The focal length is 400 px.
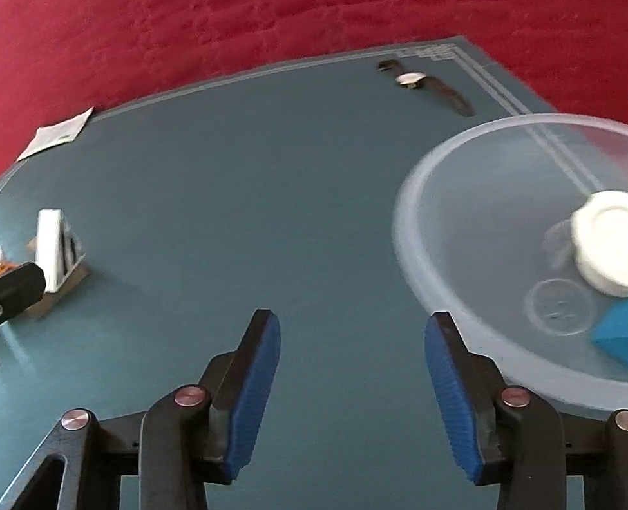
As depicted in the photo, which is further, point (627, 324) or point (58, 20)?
point (58, 20)

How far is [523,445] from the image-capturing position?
0.06 meters

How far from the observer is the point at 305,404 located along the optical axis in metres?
0.17

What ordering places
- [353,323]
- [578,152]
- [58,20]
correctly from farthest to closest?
[58,20], [578,152], [353,323]

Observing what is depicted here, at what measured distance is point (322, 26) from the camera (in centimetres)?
53.1

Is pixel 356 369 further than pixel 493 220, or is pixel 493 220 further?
pixel 493 220

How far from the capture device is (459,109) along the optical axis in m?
0.35

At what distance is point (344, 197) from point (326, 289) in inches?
3.43

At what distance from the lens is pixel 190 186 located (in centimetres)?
34.5

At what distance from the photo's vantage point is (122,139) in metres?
0.48

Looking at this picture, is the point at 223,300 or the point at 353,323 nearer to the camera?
the point at 353,323

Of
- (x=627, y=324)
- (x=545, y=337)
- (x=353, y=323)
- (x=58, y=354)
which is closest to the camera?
(x=627, y=324)

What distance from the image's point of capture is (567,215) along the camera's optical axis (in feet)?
0.73

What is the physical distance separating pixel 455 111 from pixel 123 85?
54.3cm

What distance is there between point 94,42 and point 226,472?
70.9cm

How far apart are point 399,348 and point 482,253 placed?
0.08 metres

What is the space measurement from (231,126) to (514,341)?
0.36 metres

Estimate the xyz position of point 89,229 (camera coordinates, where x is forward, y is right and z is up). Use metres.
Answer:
(0.330, -0.210, 0.019)

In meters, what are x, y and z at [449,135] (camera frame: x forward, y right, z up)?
(0.320, 0.117, 0.103)

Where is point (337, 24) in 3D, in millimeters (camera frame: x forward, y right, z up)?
(528, 30, 346)

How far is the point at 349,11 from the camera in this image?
0.51m

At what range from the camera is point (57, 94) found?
1.924ft

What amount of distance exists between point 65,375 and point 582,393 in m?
0.27
